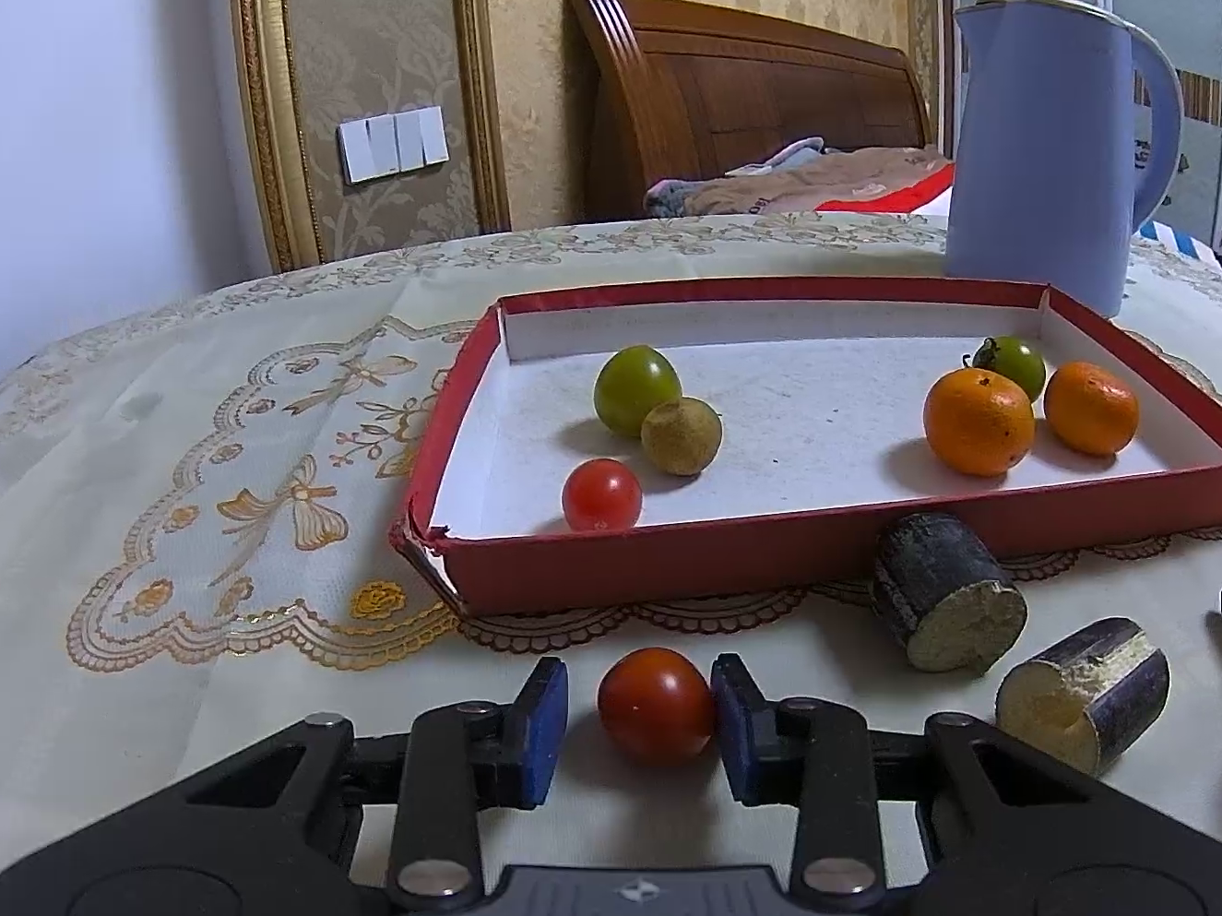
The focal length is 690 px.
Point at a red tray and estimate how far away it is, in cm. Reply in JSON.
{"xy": [645, 553], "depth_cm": 17.8}
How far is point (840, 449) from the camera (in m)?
0.258
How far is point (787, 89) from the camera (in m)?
1.452
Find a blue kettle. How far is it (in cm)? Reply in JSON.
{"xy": [1049, 145], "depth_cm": 35.4}
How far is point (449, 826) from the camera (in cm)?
6.9
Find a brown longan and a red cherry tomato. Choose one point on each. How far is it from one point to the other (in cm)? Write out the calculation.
Brown longan: at (682, 438), depth ≈ 23.5 cm
Red cherry tomato: at (599, 493), depth ≈ 20.6 cm
Offset in the image plane ≈ 3.3 cm
Depth offset = 23.5 - 20.6 = 2.9 cm
Straight-line distance = sqrt(offset in the image plane^2 + depth offset^2) = sqrt(3.3^2 + 2.9^2) = 4.4 cm
